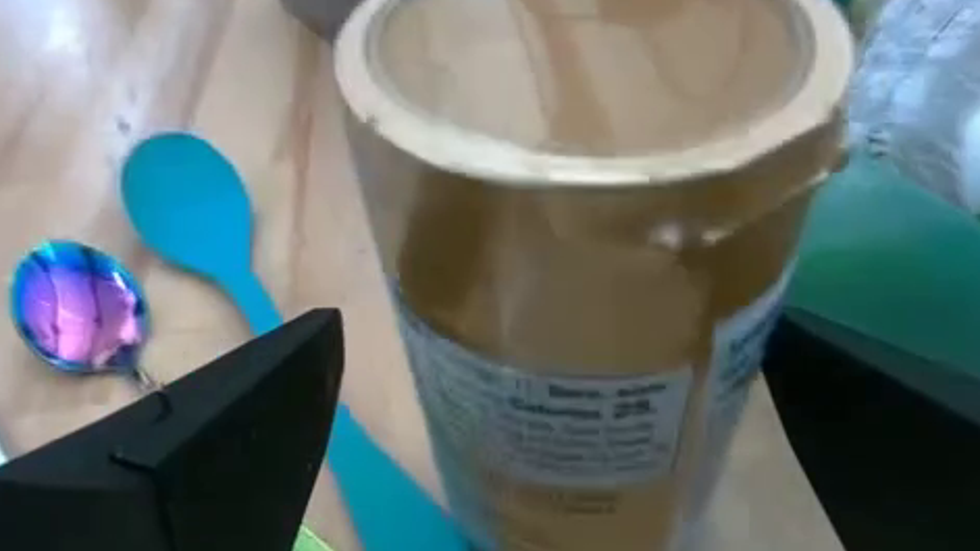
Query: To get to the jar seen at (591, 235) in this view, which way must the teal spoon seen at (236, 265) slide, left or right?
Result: right
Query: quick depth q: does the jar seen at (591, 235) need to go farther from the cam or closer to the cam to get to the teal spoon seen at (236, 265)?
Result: farther
